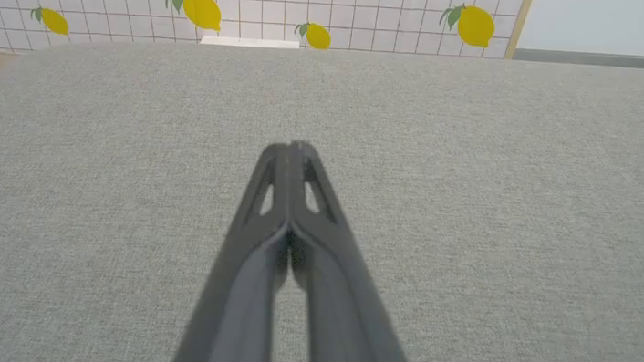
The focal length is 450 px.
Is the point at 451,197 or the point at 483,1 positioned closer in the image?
the point at 451,197

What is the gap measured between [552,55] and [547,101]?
949 millimetres

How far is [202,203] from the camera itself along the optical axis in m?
0.284

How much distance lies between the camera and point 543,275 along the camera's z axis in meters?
0.265

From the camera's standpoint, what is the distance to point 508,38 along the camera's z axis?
39.18 inches

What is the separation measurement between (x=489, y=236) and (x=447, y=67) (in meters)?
0.229

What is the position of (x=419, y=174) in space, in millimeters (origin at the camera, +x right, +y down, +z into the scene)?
(66, -5, 318)

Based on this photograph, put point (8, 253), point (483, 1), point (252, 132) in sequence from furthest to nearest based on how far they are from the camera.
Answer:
point (483, 1)
point (252, 132)
point (8, 253)

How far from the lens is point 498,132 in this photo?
1.201ft

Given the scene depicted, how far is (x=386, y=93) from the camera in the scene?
0.402 meters

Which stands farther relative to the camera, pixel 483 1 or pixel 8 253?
pixel 483 1

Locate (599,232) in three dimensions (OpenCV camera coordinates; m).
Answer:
(0.168, 0.030, 0.292)

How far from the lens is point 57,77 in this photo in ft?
1.301

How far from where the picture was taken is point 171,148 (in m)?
0.323

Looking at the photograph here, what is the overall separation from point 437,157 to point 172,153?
192mm

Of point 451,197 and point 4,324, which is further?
point 451,197

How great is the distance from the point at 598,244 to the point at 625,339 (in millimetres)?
60

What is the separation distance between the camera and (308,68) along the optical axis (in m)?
0.432

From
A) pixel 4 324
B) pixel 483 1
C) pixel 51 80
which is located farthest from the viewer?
pixel 483 1

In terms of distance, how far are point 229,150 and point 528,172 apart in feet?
0.695

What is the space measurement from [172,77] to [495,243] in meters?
0.305

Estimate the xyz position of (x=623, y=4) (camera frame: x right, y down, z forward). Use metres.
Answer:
(0.753, -0.442, 1.129)

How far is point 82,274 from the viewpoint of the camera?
0.240 metres
